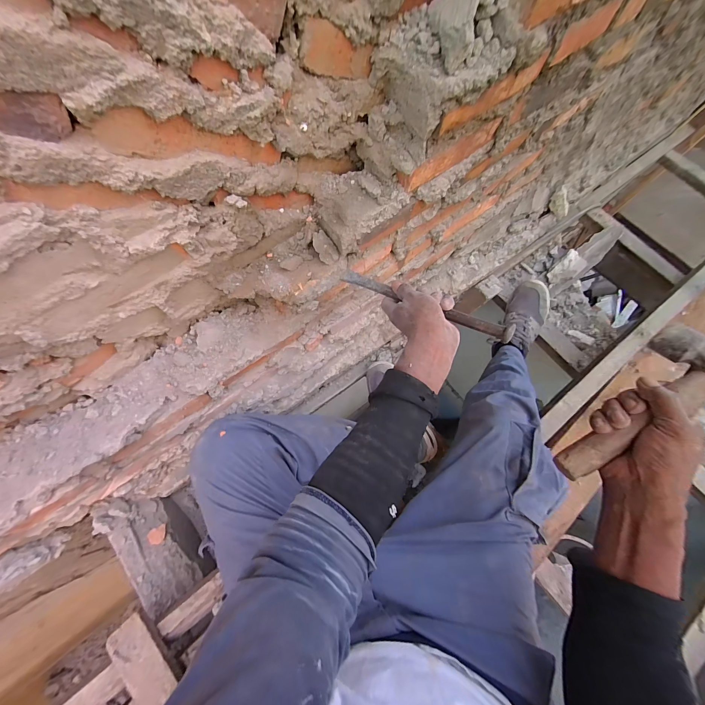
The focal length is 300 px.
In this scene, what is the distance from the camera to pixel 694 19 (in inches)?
22.19

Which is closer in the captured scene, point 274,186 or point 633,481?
point 633,481

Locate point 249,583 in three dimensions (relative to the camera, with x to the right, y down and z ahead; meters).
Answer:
(-0.082, 0.184, 0.236)

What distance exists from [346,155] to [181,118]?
0.731 ft

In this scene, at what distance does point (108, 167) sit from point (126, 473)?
499 millimetres

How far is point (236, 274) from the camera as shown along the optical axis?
45.6 centimetres

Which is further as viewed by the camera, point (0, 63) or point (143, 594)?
point (143, 594)

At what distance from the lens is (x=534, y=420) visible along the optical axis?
1.981 feet

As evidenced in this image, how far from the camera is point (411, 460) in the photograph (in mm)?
320

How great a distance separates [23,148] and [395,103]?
0.377 m

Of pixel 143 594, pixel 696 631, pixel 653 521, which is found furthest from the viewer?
pixel 696 631

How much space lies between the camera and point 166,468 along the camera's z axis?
2.016ft

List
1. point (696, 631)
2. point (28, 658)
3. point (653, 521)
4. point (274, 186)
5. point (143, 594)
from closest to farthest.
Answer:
point (653, 521) < point (274, 186) < point (143, 594) < point (696, 631) < point (28, 658)

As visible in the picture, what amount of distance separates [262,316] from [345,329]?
0.648 ft

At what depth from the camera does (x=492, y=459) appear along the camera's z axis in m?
0.512

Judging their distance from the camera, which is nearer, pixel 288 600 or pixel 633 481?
pixel 288 600

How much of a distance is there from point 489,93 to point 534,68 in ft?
0.301

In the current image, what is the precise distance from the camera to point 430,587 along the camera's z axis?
1.329 feet

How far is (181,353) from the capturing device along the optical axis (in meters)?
0.478

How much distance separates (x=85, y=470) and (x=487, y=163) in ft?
2.652

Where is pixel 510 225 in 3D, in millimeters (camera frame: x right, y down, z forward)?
(432, -346, 808)

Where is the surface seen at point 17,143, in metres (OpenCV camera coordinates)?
(-0.252, -0.157, 0.222)

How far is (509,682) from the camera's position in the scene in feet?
1.136
